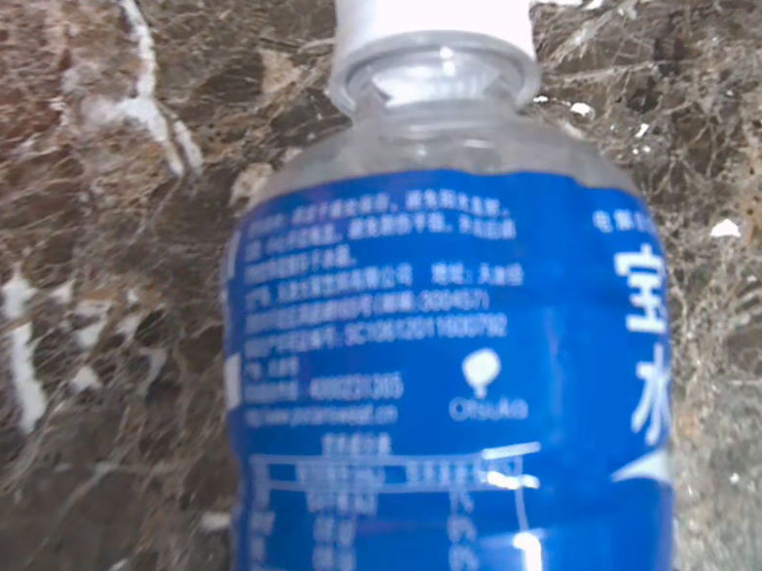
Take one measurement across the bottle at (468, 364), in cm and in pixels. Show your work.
Real span ≈ 5.5 cm
Edges: (224, 368), (670, 362)
Span in the image = √((670 - 224)² + (368 - 362)²) = 446 px
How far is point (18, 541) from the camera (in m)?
0.157
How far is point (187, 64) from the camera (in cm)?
19.9
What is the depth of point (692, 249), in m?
0.192
